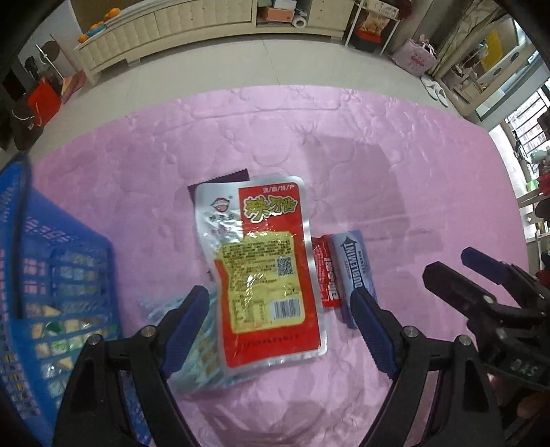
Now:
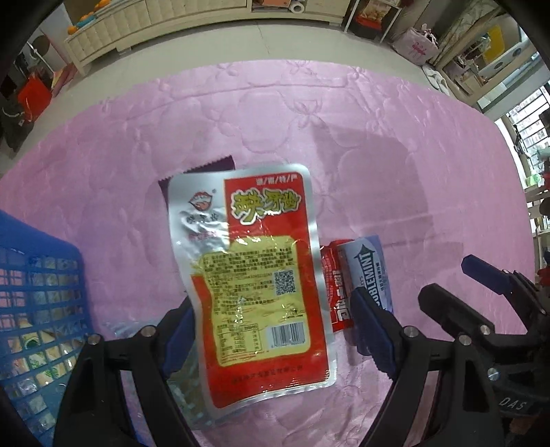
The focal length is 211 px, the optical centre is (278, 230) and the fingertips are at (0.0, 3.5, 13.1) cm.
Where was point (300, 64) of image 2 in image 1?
[300, 89]
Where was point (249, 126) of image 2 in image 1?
[258, 144]
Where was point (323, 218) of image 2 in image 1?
[316, 217]
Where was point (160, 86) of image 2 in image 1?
[181, 106]
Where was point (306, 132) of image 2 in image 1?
[304, 149]
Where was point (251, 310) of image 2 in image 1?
[258, 288]
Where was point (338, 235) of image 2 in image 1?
[328, 231]
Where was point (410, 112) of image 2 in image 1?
[396, 128]
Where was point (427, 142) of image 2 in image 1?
[410, 153]
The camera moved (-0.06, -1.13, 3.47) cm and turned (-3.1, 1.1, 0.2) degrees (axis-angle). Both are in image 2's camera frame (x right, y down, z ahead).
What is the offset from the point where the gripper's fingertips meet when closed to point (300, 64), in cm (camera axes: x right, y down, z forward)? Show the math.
Same point in image 1: (300, 89)
Lens distortion: too large to triangulate
Depth ≈ 14.8 cm
Right of the camera ≈ 2.0 cm
Down from the camera ≈ -15.2 cm
From the fingertips = (right, down, depth) − fingertips = (2.0, -15.2, 14.8) − (0.0, 3.5, 13.1) = (2.0, -18.7, 1.7) cm
Would closing now pinch that exact spot? no
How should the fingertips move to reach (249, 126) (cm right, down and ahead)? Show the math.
Same point in image 1: (258, 144)
Lens distortion: small
With the camera's turn undone = (258, 144) rotated by (3.1, -1.1, -0.2) degrees = (253, 130)
Parallax in x = 253 − 249 = 4 px, too small to triangulate
Depth ≈ 13.0 cm
Right of the camera ≈ -2.0 cm
Down from the camera ≈ -7.1 cm
From the fingertips = (right, down, depth) − fingertips = (-2.0, -7.1, 13.0) − (0.0, 3.5, 13.1) = (-2.0, -10.6, -0.1) cm
Would closing now pinch that exact spot? no
